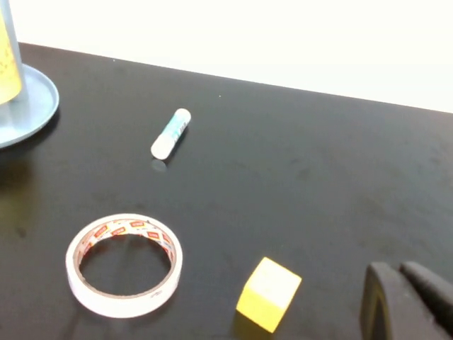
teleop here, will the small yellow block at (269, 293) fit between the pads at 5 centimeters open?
yes
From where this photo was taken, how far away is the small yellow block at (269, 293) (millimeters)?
336
